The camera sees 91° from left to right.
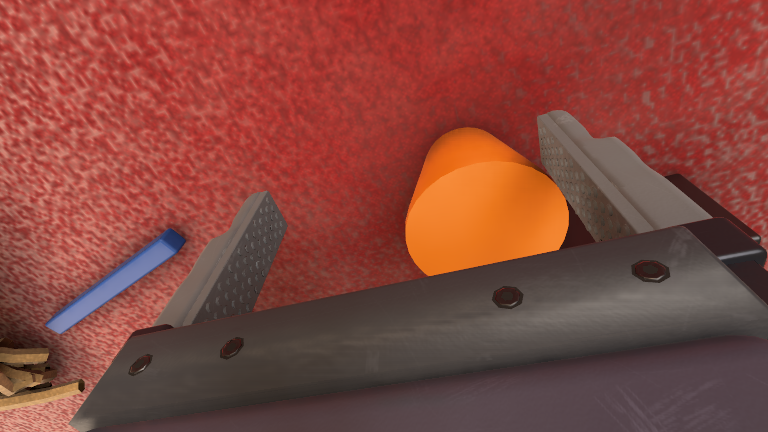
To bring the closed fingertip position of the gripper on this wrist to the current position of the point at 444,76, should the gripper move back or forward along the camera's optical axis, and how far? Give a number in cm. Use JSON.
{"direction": "forward", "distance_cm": 3.2}

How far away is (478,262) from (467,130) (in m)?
0.069

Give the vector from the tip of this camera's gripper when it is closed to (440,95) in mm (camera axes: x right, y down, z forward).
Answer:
(23, -45, 37)

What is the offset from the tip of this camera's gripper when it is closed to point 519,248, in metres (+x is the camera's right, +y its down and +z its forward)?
(0.053, 0.031, 0.009)

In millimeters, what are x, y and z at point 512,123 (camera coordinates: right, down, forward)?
(68, -49, 199)

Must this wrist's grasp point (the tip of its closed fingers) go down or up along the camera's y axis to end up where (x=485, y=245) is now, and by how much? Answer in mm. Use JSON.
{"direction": "down", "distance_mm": 29}

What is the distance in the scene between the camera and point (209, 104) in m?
0.200

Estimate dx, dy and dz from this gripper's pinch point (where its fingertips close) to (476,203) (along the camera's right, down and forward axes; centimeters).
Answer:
(3.1, 1.1, -0.3)

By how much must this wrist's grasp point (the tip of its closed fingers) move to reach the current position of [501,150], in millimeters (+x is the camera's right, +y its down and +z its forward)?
(42, -10, -1)

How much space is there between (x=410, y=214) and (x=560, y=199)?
0.196ft

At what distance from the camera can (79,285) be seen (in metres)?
0.282

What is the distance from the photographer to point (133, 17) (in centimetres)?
17.7

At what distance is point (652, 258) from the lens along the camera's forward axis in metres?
0.057

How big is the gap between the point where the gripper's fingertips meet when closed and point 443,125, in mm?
62

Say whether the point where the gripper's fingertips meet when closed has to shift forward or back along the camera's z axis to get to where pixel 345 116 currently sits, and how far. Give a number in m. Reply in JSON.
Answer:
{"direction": "forward", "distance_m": 0.045}

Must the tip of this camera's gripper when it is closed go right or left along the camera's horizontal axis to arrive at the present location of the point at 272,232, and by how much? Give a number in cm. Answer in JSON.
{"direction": "left", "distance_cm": 5.3}

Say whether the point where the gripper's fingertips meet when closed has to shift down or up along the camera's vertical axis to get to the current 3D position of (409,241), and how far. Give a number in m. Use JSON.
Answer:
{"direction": "down", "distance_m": 0.028}

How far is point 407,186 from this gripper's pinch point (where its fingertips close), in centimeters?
6.9

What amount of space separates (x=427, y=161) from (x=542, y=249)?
67mm

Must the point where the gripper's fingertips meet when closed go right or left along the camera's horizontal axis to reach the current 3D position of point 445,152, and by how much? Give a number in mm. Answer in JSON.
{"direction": "right", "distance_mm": 21}
